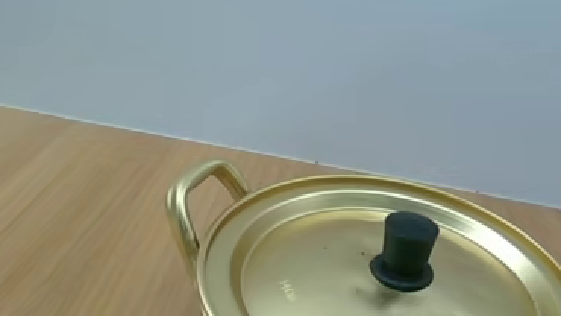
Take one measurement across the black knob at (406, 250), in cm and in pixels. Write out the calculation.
Actual size ≈ 3.2 cm
Opposite edges: (397, 289), (415, 213)
Apparent size = √((415 − 397)² + (289 − 213)²) = 78 px
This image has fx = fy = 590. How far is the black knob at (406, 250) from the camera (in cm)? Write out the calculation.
Distance from the camera = focal length × actual size ÷ apparent size = 590 × 3.2 ÷ 78 = 24.2 cm
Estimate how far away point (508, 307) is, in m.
0.253
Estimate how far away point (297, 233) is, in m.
0.272
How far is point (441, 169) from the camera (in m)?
0.488
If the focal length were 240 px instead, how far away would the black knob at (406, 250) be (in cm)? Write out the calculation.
Distance from the camera = focal length × actual size ÷ apparent size = 240 × 3.2 ÷ 78 = 9.8 cm
